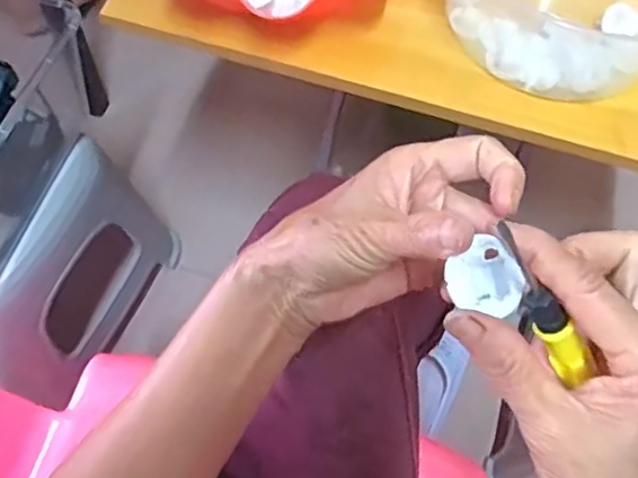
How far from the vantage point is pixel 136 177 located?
40.97 inches

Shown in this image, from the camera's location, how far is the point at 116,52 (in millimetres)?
1070

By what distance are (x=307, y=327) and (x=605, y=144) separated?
297 mm

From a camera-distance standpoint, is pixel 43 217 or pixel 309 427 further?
pixel 43 217

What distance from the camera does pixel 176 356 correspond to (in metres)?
0.314

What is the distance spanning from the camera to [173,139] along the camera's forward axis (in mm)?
1063

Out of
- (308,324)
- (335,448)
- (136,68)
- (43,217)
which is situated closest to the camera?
(308,324)

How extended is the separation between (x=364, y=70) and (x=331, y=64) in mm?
27

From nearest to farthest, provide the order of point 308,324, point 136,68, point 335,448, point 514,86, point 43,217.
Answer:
point 308,324
point 335,448
point 514,86
point 43,217
point 136,68

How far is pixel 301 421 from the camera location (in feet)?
1.368

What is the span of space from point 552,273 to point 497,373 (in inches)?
1.67

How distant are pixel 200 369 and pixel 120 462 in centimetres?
5.3

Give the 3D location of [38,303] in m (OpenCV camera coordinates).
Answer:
(-0.284, 0.064, 0.679)

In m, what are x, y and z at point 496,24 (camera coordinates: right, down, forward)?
(0.145, -0.175, 0.509)

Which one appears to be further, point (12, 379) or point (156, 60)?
point (156, 60)

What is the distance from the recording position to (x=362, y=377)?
1.382 feet

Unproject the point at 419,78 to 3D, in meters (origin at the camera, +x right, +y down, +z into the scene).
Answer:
(0.082, -0.131, 0.514)

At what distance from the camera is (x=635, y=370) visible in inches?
9.04

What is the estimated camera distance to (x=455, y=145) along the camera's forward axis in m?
0.292

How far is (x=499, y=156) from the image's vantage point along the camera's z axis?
0.282 m

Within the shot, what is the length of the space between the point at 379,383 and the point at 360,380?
0.049 ft

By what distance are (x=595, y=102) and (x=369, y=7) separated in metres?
0.202

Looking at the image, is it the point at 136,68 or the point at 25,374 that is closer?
the point at 25,374
